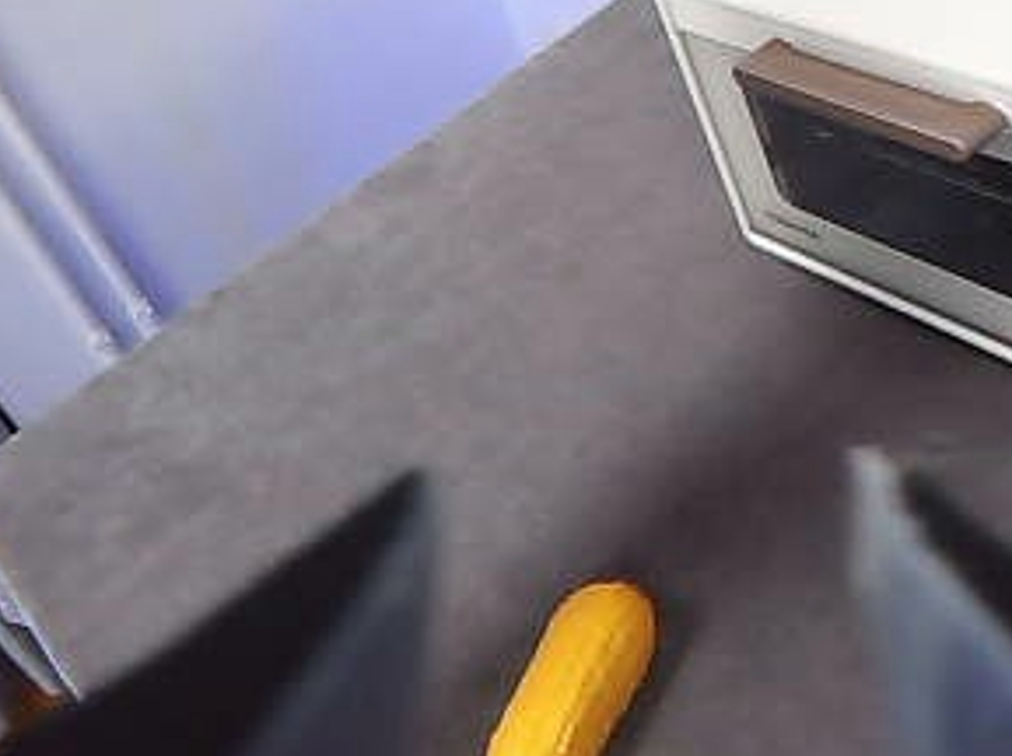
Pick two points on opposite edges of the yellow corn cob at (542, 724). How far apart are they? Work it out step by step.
True span ≈ 4.4 cm
Edge pixels: (506, 707), (600, 753)
Span in the image = √((600 - 506)² + (753 - 707)²) = 105 px
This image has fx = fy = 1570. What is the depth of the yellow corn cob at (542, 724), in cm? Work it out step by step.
Depth = focal length × true span / span in the image = 1570 × 4.4 / 105 = 65.8 cm
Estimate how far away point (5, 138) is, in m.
1.53
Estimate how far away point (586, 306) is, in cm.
90.5
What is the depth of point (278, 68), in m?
1.68
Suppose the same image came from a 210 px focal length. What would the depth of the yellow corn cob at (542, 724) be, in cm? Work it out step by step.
Depth = focal length × true span / span in the image = 210 × 4.4 / 105 = 8.8 cm
